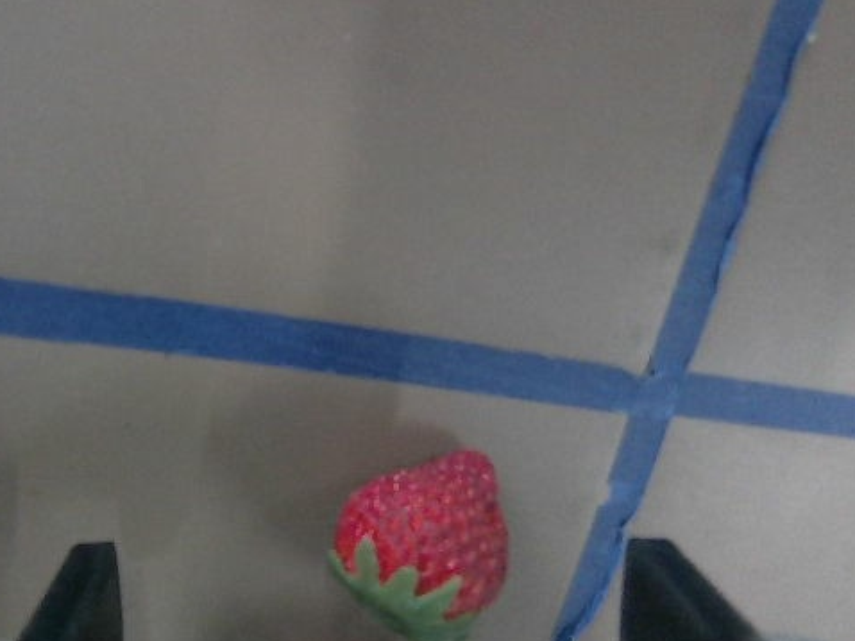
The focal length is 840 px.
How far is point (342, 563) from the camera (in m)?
0.147
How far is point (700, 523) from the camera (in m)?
0.185
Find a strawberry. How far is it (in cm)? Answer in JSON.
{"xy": [419, 554], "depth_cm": 14.0}
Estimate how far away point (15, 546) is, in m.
0.153
